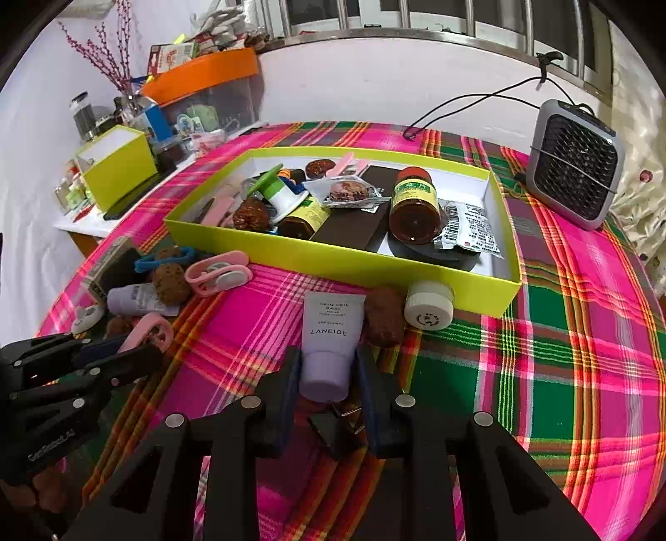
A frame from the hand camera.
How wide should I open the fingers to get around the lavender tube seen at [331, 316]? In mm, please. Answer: I'd put it at 25 millimetres.
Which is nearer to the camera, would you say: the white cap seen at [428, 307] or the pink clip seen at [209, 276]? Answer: The white cap is in front.
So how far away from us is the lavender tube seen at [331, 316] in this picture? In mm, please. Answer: I'd say 132 millimetres.
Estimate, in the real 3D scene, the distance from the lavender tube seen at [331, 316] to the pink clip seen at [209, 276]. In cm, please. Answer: They're about 9.2 centimetres apart.
